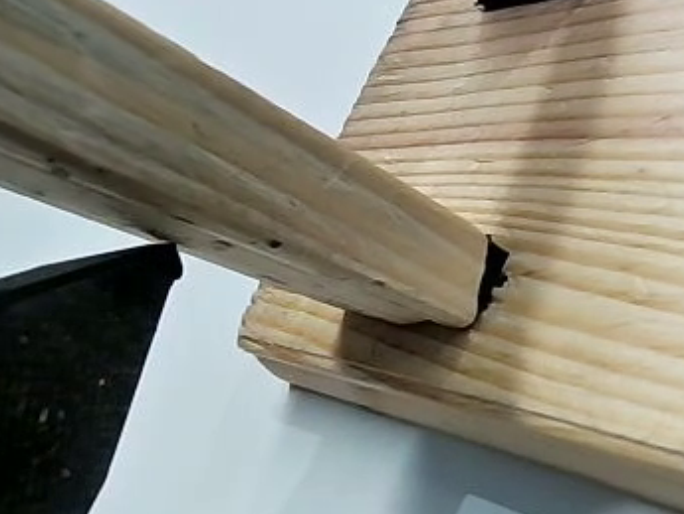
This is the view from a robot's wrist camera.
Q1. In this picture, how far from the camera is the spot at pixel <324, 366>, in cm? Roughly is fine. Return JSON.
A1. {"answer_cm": 14}

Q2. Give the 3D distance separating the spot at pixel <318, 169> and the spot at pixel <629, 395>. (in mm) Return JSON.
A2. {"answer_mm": 62}

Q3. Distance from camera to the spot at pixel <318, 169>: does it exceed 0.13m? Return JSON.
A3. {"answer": false}

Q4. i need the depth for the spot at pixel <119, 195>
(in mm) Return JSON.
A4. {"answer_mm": 83}

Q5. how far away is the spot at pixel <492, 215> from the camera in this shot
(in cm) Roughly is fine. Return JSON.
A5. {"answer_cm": 13}

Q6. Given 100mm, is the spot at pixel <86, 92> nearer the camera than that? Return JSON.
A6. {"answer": true}

